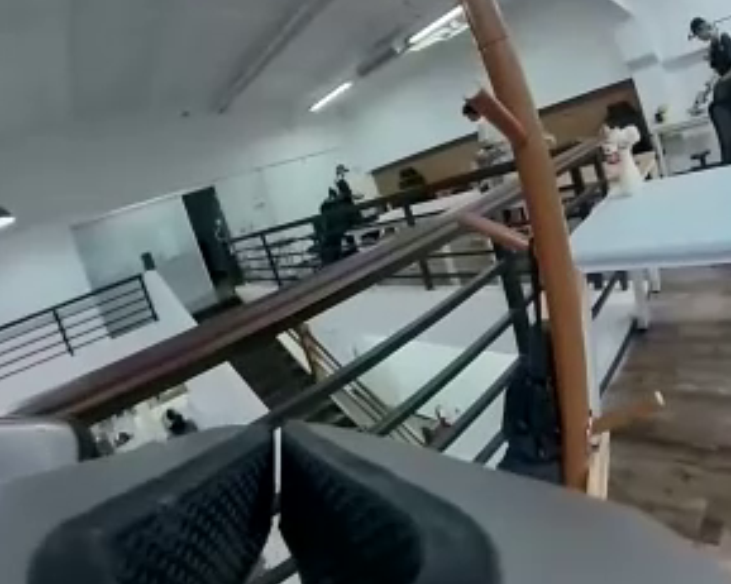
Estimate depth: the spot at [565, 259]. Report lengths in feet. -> approximately 1.2 ft
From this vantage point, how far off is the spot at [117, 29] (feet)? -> approximately 8.9 ft
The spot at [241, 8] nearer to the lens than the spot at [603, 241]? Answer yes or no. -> no
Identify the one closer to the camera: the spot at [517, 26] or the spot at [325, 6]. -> the spot at [325, 6]
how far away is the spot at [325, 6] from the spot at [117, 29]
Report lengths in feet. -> approximately 7.8 ft
